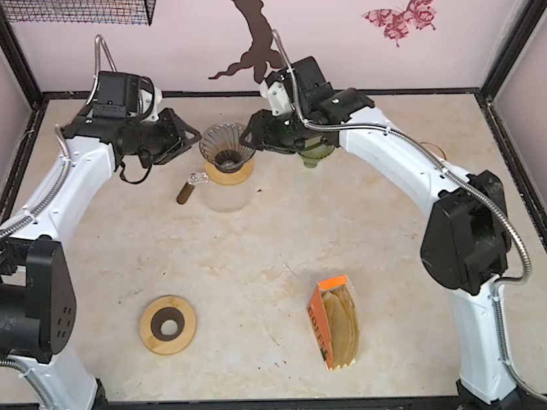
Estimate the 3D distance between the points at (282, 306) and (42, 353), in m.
0.506
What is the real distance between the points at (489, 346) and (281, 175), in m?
0.547
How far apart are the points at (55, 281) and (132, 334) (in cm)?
43.1
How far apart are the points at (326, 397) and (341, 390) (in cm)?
3.0
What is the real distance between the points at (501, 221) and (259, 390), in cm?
48.8
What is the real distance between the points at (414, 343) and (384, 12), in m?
0.712
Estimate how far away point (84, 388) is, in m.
0.637
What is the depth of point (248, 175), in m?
0.935
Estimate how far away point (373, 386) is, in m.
0.804
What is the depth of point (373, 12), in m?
1.120
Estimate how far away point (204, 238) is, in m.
0.978
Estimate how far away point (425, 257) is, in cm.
60.2
